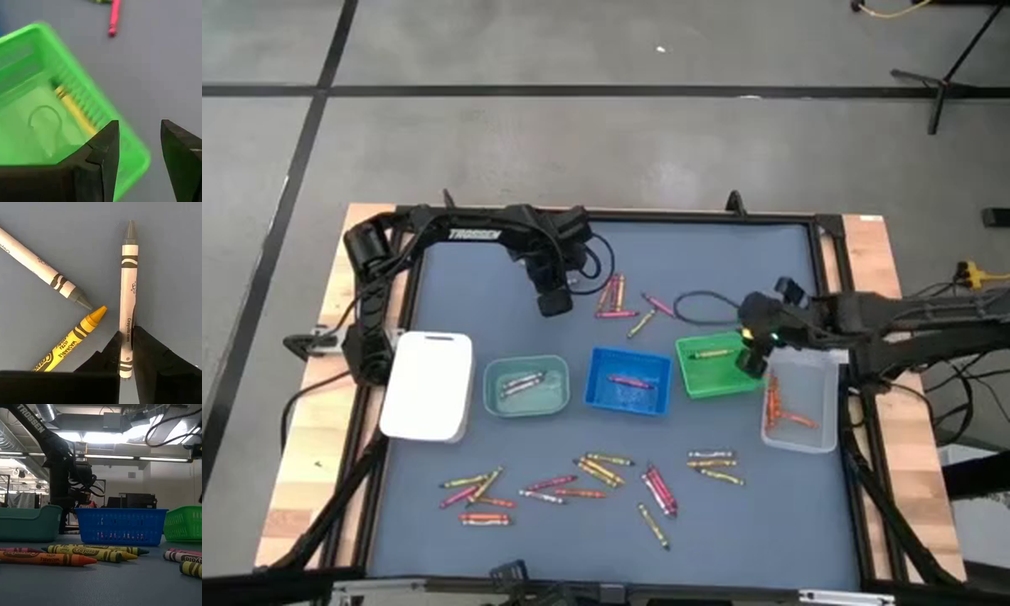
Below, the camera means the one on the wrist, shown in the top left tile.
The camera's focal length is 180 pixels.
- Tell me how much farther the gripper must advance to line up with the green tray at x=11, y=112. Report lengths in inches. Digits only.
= 2.9
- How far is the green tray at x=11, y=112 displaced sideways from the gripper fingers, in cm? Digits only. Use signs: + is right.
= -12.4
